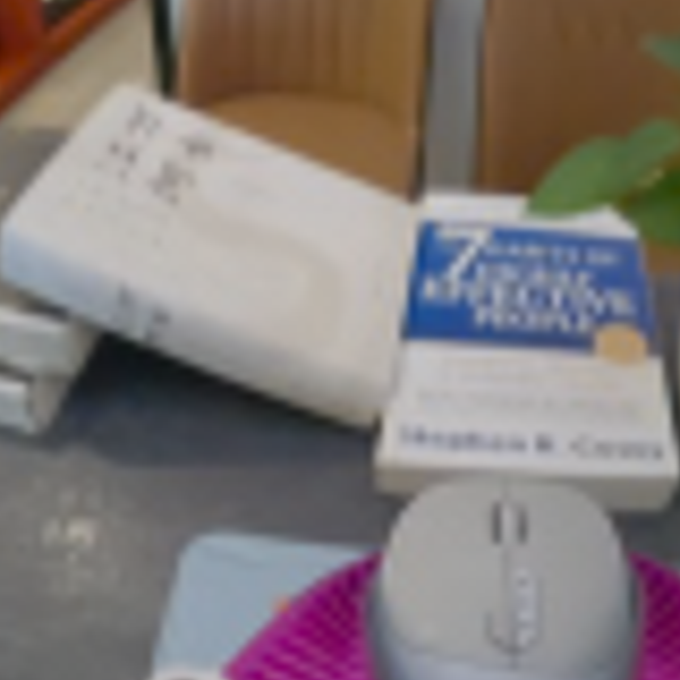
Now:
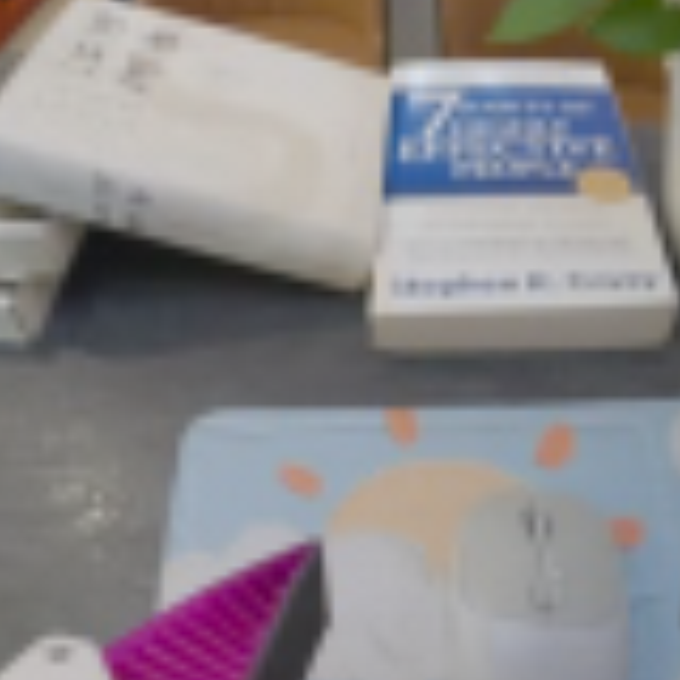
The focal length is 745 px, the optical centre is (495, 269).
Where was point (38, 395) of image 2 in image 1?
[44, 486]
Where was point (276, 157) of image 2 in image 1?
[299, 286]
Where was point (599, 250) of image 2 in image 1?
[608, 415]
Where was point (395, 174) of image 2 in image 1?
[416, 314]
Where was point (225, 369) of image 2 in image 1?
[229, 490]
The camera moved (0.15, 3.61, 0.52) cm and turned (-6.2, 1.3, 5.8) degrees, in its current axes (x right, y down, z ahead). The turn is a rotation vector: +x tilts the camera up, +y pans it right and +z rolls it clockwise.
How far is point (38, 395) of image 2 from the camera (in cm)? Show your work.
In image 1: (44, 486)
Lens distortion: too large to triangulate
Depth by eye ≈ 31.5 cm
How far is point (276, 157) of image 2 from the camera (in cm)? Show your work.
In image 1: (299, 286)
Lens distortion: too large to triangulate
Depth by eye ≈ 36.0 cm
